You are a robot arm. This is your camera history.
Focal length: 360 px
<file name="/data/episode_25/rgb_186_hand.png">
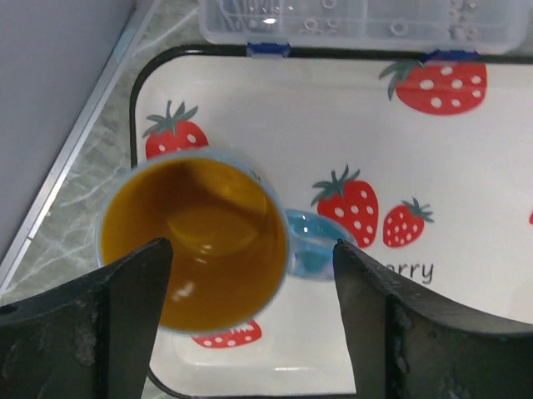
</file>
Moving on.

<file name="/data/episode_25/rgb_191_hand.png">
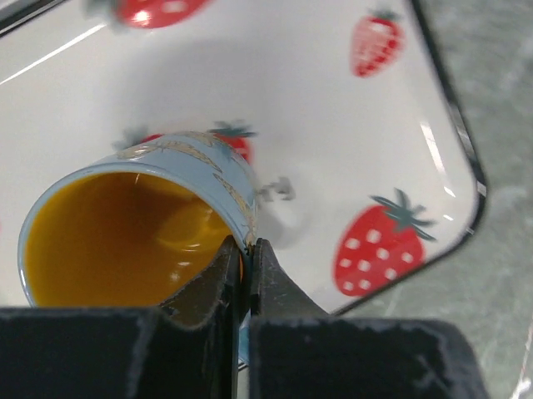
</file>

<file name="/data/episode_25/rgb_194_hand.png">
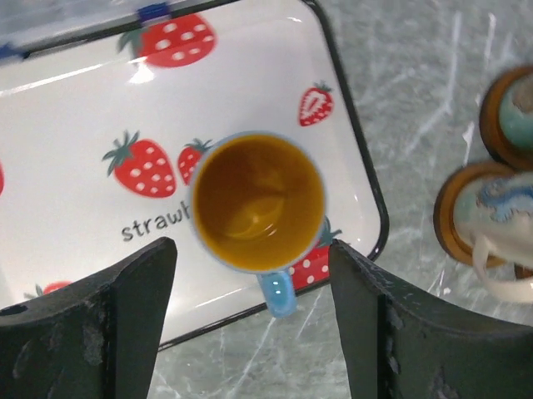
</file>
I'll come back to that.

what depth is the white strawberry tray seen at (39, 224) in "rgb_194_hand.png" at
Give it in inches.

11.8 inches

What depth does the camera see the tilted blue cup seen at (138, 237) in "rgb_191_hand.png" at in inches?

7.2 inches

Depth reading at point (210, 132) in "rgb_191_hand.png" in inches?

9.3 inches

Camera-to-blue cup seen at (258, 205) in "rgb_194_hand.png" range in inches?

12.3 inches

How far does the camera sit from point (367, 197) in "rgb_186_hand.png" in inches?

10.8 inches

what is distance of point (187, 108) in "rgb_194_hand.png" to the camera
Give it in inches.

12.4 inches

